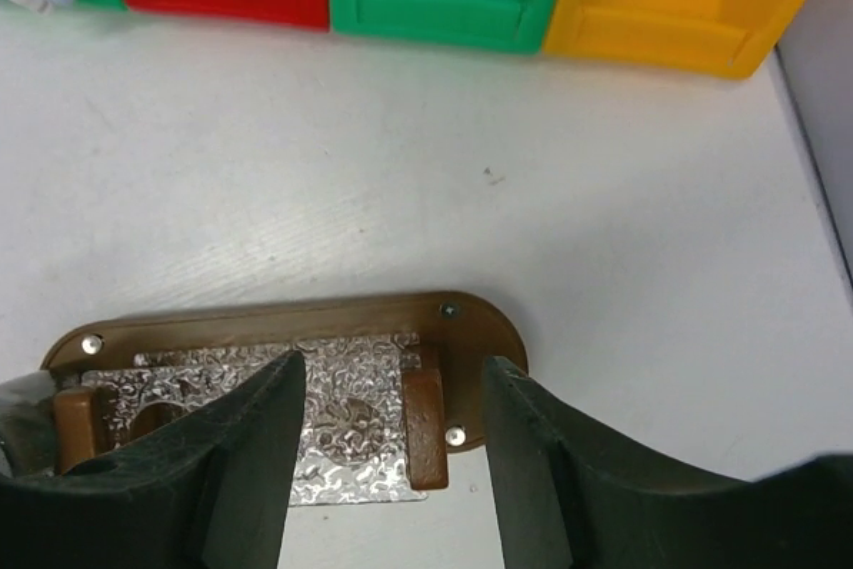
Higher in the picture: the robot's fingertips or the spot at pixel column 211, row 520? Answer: In the picture, the robot's fingertips appear higher than the spot at pixel column 211, row 520.
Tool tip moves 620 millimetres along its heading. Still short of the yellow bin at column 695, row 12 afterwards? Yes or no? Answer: no
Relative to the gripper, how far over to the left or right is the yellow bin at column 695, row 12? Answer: The TCP must translate sideways to align with the yellow bin at column 695, row 12, by 174 millimetres right.
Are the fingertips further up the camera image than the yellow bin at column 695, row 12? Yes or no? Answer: No.
